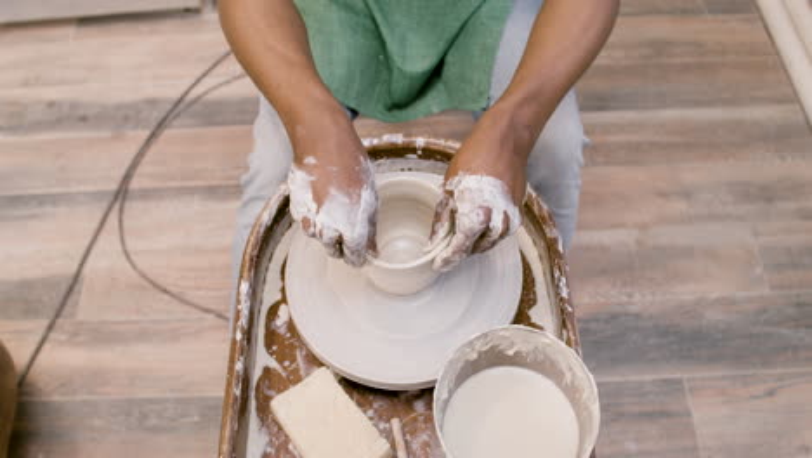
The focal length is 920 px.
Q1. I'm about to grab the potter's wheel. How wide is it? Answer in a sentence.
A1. The physical width of the potter's wheel comes out to 27.6 centimetres.

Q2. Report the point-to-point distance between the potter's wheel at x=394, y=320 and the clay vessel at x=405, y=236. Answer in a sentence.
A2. Taking depth into account, the potter's wheel at x=394, y=320 and the clay vessel at x=405, y=236 are 11.9 centimetres apart.

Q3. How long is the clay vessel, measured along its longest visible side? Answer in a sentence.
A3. The physical length of the clay vessel comes to roughly 15.0 centimetres.

